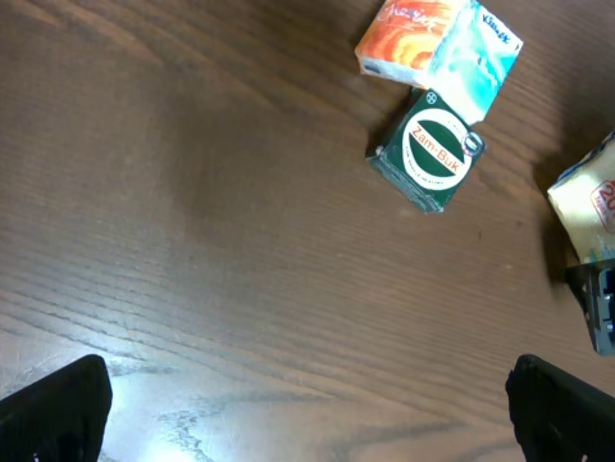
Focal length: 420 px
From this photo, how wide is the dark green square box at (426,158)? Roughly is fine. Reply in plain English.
The estimated width of the dark green square box at (426,158) is 6 cm.

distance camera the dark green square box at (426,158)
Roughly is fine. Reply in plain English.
The camera sees the dark green square box at (426,158) at a depth of 28 cm.

